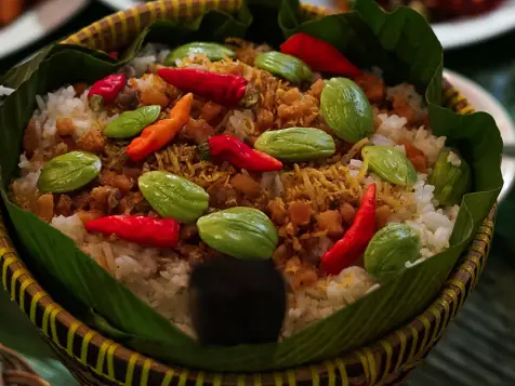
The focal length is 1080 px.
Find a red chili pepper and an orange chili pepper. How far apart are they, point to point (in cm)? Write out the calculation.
Red chili pepper: at (212, 85), depth ≈ 51.6 cm
Orange chili pepper: at (161, 130), depth ≈ 49.9 cm
Gap in the image plane ≈ 3.2 cm
Depth gap = 51.6 − 49.9 = 1.7 cm
Straight-line distance = √(gap in the image plane² + depth gap²) = √(3.2² + 1.7²) = 3.6 cm
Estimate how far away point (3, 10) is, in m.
0.87
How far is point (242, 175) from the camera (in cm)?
48.7
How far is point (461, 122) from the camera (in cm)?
50.6
